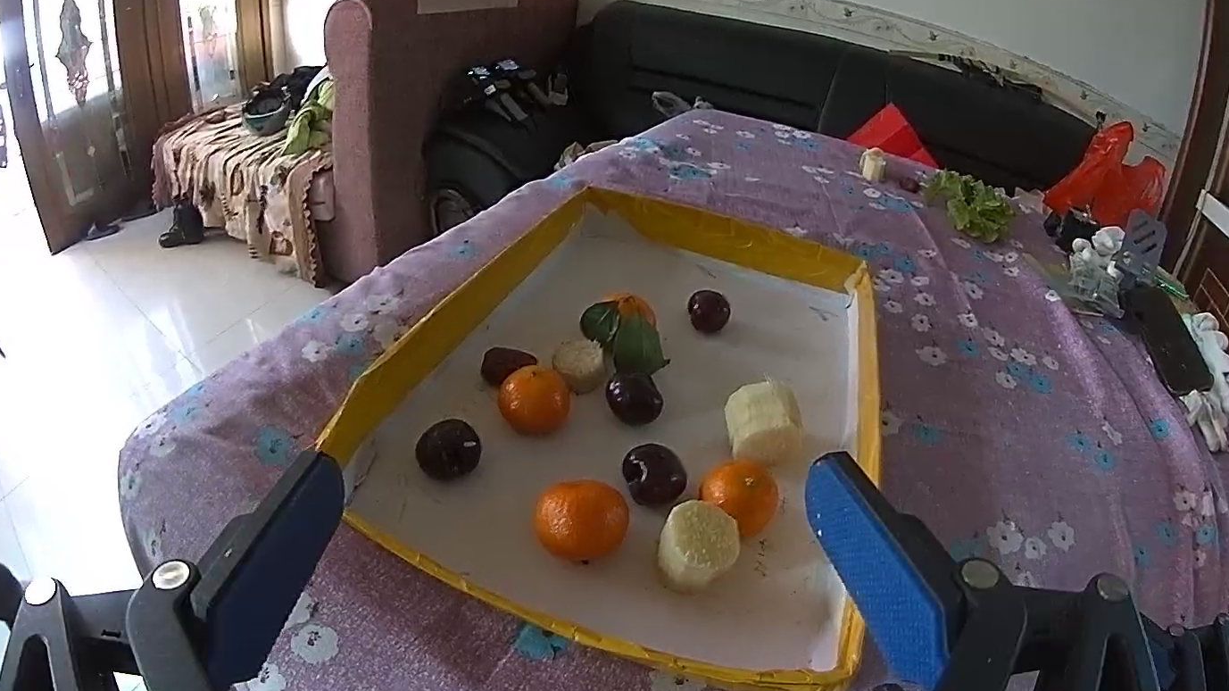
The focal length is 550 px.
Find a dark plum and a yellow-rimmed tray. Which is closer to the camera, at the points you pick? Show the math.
Dark plum: pixel (447, 453), depth ~ 23.1 cm
Yellow-rimmed tray: pixel (775, 630), depth ~ 18.2 cm
Comparison: 18.2 < 23.1
Answer: yellow-rimmed tray
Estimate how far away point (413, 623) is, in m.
0.175
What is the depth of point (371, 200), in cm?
140.5
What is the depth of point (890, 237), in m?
0.502
